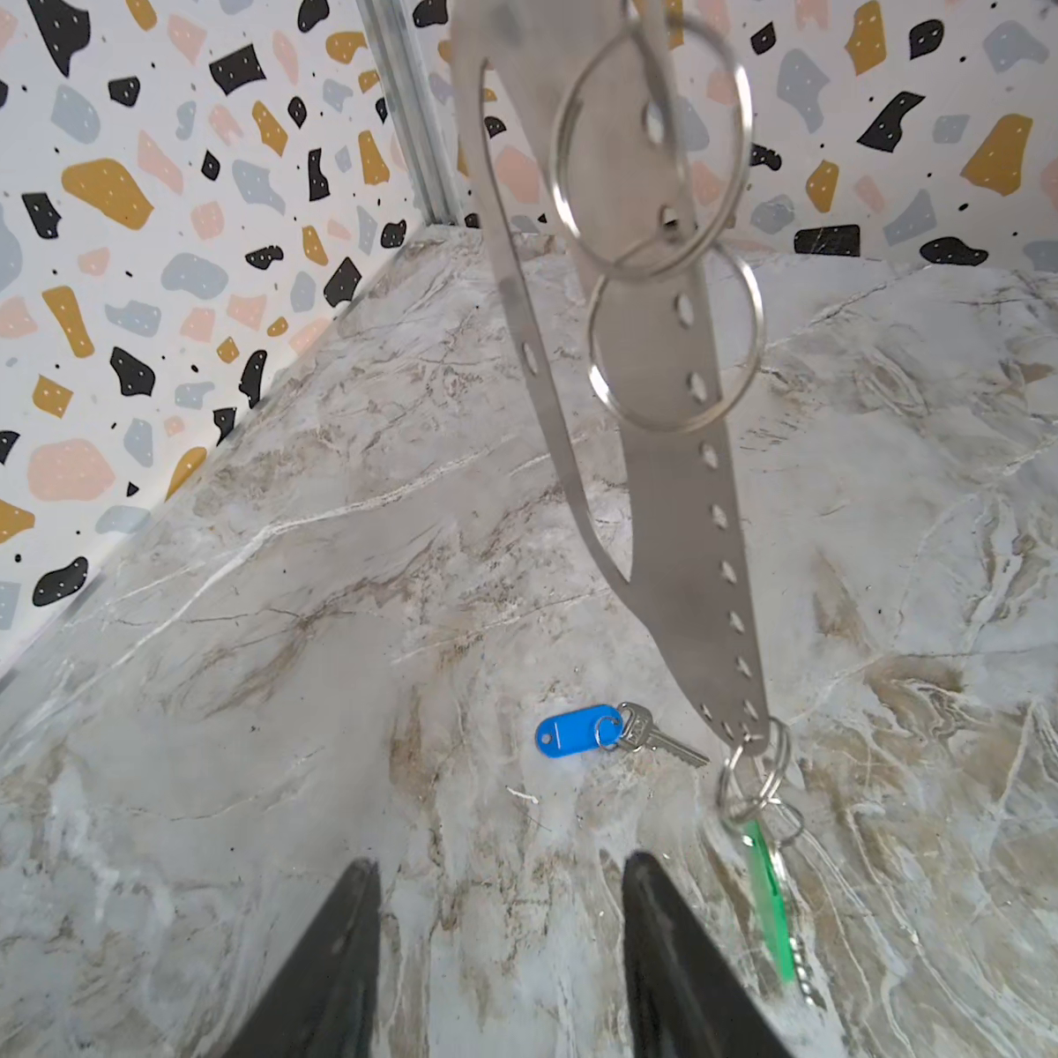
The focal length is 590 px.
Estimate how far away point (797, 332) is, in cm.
46.5
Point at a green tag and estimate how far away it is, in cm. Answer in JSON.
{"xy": [763, 872], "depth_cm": 27.4}
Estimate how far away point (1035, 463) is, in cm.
36.0
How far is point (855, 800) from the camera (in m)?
0.285
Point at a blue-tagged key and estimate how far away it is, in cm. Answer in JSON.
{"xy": [587, 729], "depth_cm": 32.9}
